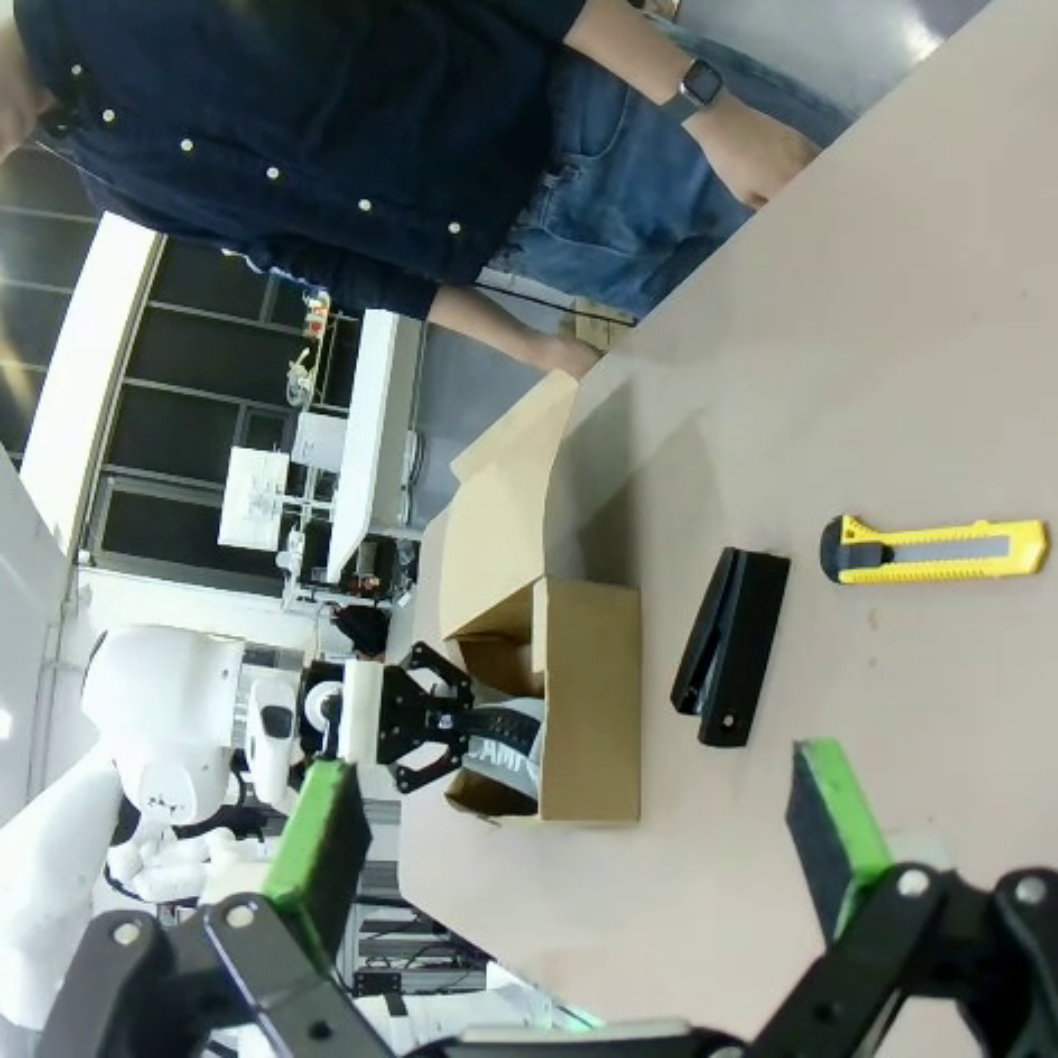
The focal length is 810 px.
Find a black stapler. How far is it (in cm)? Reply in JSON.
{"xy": [734, 630], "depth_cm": 46.6}
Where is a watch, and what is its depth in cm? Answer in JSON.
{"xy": [700, 88], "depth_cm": 62.6}
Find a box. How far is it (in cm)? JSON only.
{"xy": [565, 660], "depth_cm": 59.4}
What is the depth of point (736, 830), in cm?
47.4
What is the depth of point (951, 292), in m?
0.371
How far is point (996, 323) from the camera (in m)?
0.342
